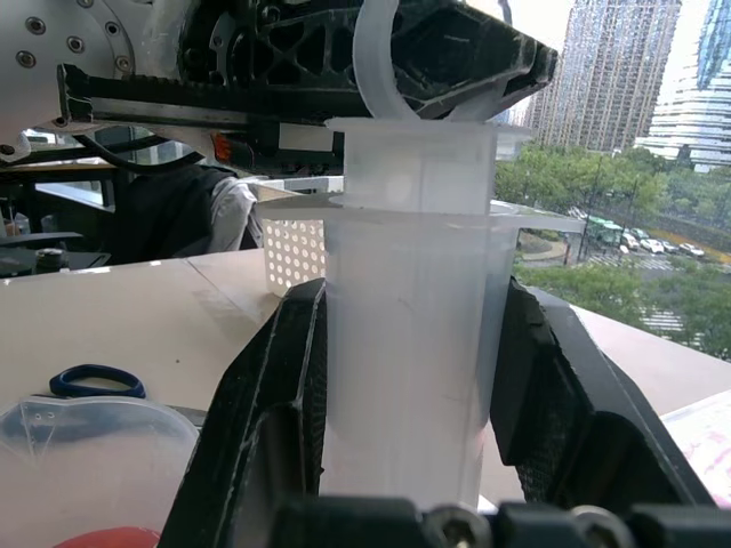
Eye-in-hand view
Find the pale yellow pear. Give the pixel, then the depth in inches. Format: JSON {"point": null, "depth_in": null}
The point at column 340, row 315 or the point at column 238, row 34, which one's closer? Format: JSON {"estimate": "point at column 340, row 315"}
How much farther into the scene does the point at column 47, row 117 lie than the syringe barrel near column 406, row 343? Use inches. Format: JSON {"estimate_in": 3.5}
